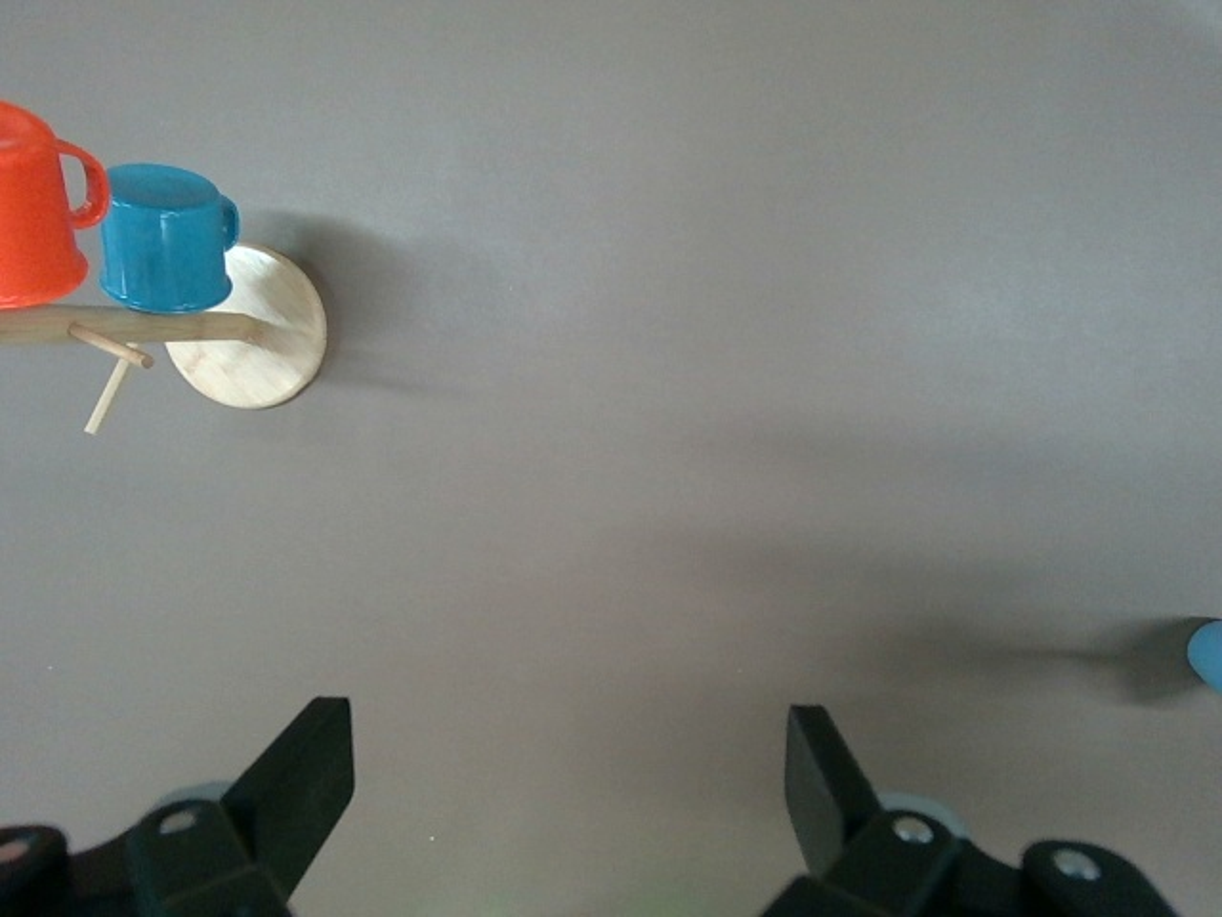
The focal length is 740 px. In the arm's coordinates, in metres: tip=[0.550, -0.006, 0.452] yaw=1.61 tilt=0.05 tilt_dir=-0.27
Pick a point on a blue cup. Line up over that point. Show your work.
Blue cup: at (167, 228)
Going straight down, the gripper lands at: (612, 469)
Gap right in the image ~ -0.257 m
Gap up in the image ~ 0.172 m
Image right, in the arm's axes = (cos(yaw), sin(yaw)) = (cos(1.61), sin(1.61)) = (-0.039, 0.999)
Image up, in the arm's axes = (-sin(yaw), cos(yaw)) = (-0.999, -0.039)
Move = gap right * image right + gap up * image up = -0.257 * (-0.039, 0.999) + 0.172 * (-0.999, -0.039) = (-0.162, -0.263) m
Target = tip + move = (0.550, -0.006) + (-0.162, -0.263) = (0.388, -0.269) m
Length of the move = sqrt((-0.162)**2 + (-0.263)**2) = 0.309 m
Lined up to begin with (within 0.02 m)? 0.309 >= 0.02, so no
